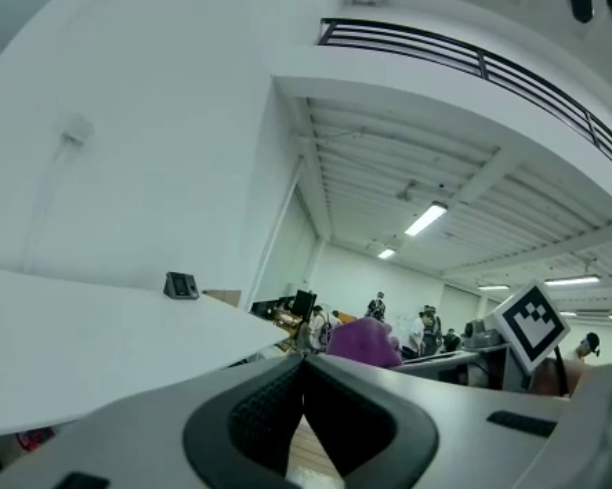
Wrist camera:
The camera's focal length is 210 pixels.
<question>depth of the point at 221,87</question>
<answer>1.00 m</answer>
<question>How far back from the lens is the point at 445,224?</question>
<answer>3.20 m</answer>
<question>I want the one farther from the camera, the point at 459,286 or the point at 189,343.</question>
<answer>the point at 459,286</answer>
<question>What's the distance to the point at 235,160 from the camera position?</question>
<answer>1.36 m</answer>
